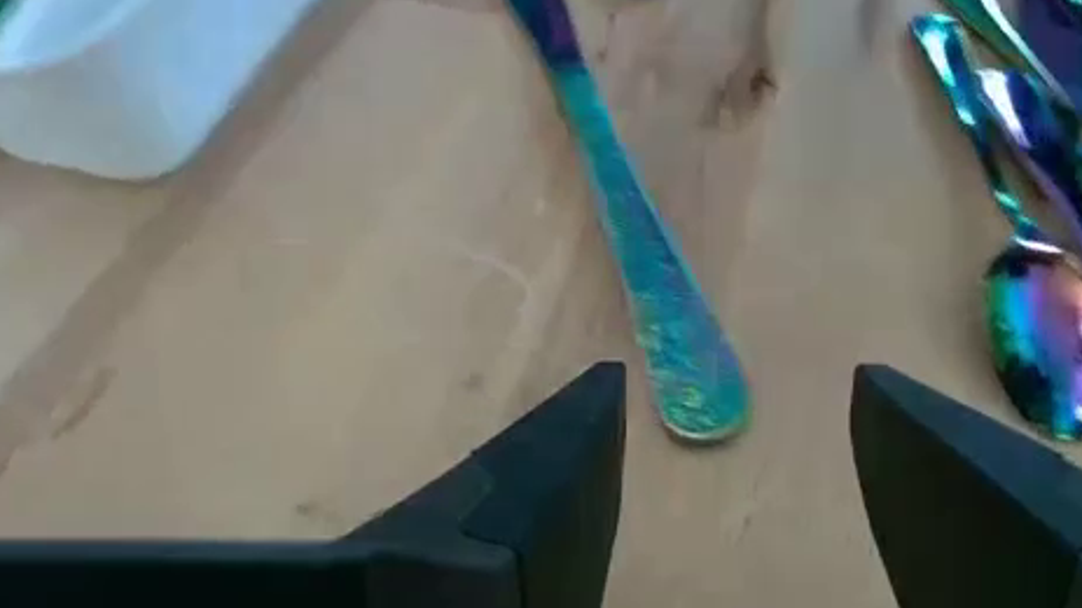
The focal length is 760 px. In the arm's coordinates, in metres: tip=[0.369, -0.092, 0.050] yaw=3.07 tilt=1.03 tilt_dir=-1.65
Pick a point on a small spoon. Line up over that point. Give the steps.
Small spoon: pixel (1057, 330)
Spot straight below the gripper: (701, 521)
Offset right in the picture ≈ 0.075 m
Offset up in the picture ≈ 0.035 m
Picture right, in the arm's axes = (cos(yaw), sin(yaw)) = (cos(3.07), sin(3.07)) = (-0.997, 0.072)
Picture up, in the arm's axes = (-sin(yaw), cos(yaw)) = (-0.072, -0.997)
Move = offset right * picture right + offset up * picture up = 0.075 * (-0.997, 0.072) + 0.035 * (-0.072, -0.997) = (-0.077, -0.029) m
Goal = tip + move = (0.369, -0.092) + (-0.077, -0.029) = (0.292, -0.121) m
Distance to move = sqrt((-0.077)^2 + (-0.029)^2) = 0.082 m
Lined up before the move (within 0.02 m)? 0.082 >= 0.02, so no
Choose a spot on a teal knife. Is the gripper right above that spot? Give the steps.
Teal knife: pixel (699, 382)
Spot straight below the gripper: (701, 521)
Offset right in the picture ≈ 0.000 m
Offset up in the picture ≈ 0.028 m
Picture right, in the arm's axes = (cos(yaw), sin(yaw)) = (cos(3.07), sin(3.07)) = (-0.997, 0.072)
Picture up, in the arm's axes = (-sin(yaw), cos(yaw)) = (-0.072, -0.997)
Move = offset right * picture right + offset up * picture up = 0.000 * (-0.997, 0.072) + 0.028 * (-0.072, -0.997) = (-0.002, -0.028) m
Goal = tip + move = (0.369, -0.092) + (-0.002, -0.028) = (0.367, -0.120) m
Distance to move = sqrt((-0.002)^2 + (-0.028)^2) = 0.028 m
Lined up (within 0.02 m)? 0.028 >= 0.02, so no
